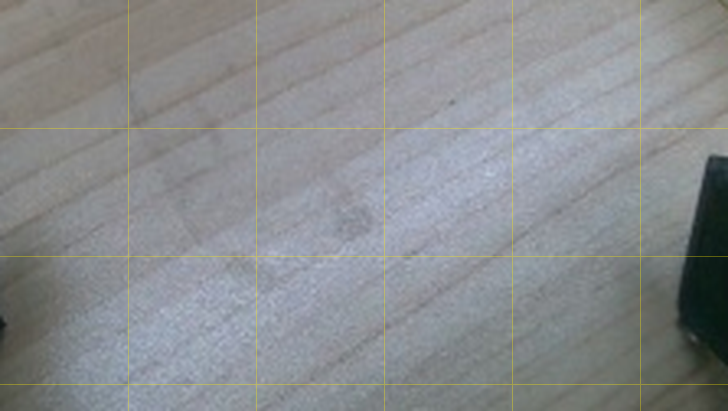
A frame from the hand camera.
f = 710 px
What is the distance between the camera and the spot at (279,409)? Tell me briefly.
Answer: I'd say 9.5 cm.
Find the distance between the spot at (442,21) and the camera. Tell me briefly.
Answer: Around 12.0 cm.
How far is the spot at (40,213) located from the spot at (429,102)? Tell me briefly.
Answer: Approximately 6.2 cm.
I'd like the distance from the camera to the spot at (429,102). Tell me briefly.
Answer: Looks like 11.4 cm.
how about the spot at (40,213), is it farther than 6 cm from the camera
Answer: Yes
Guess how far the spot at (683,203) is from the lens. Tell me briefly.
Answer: About 11.3 cm.
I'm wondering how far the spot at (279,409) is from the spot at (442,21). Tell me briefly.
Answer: I'd say 6.7 cm.
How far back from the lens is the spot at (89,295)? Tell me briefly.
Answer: Its depth is about 9.6 cm.
